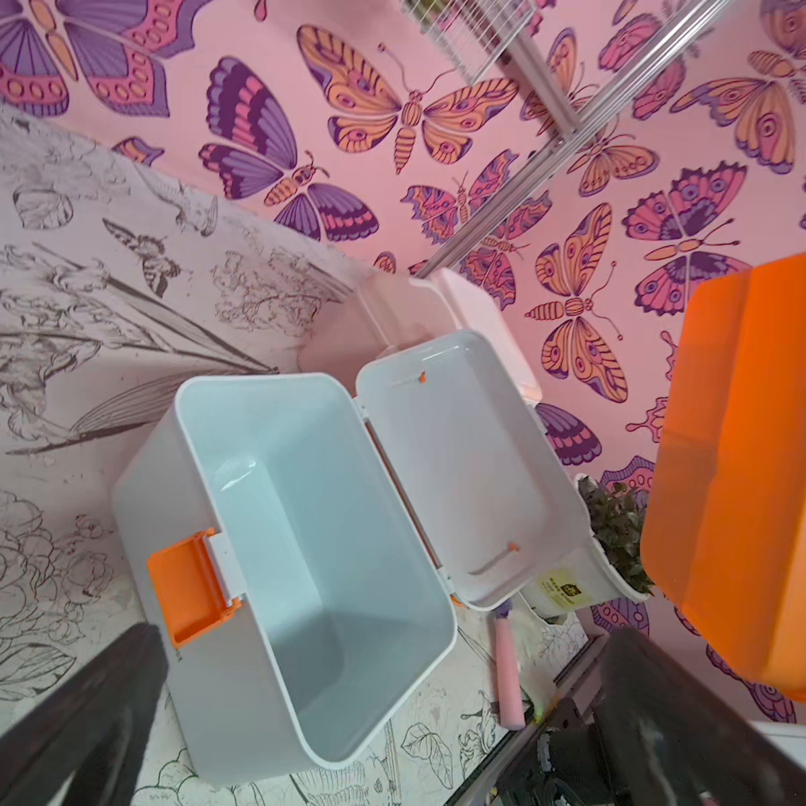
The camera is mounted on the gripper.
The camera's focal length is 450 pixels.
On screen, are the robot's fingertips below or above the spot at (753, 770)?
above
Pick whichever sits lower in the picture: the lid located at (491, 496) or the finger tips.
the finger tips
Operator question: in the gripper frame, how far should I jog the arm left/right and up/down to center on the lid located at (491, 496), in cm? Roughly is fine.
10 right, 19 down
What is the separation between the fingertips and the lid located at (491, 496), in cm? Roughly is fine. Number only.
35
